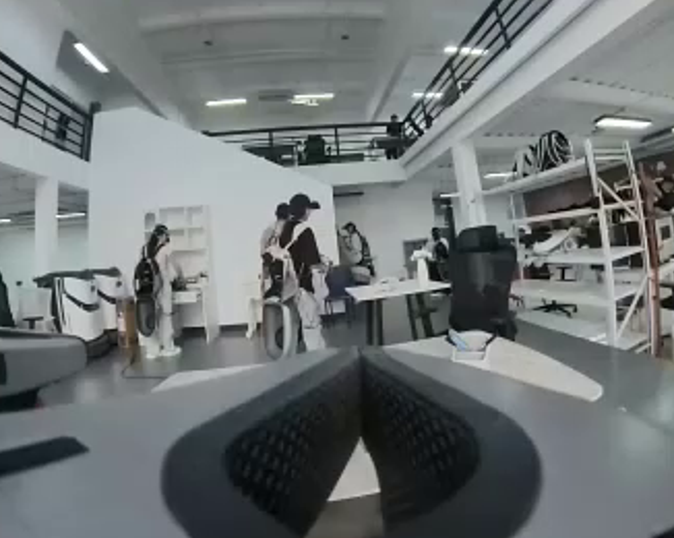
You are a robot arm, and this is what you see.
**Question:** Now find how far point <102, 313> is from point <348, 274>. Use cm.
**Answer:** 328.7 centimetres.

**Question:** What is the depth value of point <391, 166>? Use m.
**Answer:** 5.633 metres.

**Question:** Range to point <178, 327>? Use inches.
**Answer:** 161.7 inches.

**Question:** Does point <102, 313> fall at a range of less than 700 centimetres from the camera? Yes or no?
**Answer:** Yes.

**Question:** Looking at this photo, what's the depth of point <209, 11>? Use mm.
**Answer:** 4275 millimetres.

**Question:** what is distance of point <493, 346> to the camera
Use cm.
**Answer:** 94.2 centimetres.

